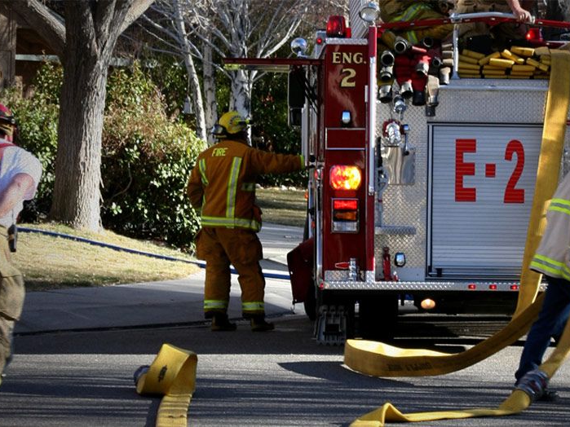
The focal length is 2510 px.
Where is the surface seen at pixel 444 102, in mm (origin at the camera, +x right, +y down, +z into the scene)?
(1208, -846, 19047)

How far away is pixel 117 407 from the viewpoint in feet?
47.9

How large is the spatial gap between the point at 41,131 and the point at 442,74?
16658 mm

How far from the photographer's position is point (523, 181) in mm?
19054

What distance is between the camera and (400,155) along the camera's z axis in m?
19.0

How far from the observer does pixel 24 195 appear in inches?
534

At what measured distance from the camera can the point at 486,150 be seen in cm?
1904

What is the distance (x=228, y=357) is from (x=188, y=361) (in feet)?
10.4

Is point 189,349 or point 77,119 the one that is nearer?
point 189,349

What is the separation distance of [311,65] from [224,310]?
2.82 metres

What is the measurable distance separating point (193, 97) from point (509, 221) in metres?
47.4

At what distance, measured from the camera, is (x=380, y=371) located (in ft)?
55.7

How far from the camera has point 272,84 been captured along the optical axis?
73.0m

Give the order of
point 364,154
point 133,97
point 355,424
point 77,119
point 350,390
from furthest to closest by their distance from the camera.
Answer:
point 133,97 → point 77,119 → point 364,154 → point 350,390 → point 355,424

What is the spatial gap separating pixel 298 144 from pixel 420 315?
4691cm

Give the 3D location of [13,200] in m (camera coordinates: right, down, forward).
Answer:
(-1.44, -0.07, 13.36)

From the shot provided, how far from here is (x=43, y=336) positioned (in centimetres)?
2066

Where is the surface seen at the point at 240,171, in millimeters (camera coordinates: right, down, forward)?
(-378, -361, 21555)

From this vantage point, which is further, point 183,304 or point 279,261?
point 279,261

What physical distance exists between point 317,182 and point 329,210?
1120mm

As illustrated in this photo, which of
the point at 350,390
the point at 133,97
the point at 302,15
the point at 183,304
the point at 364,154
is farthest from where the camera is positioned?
the point at 302,15

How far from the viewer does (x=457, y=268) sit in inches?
754

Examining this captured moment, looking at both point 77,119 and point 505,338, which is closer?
point 505,338
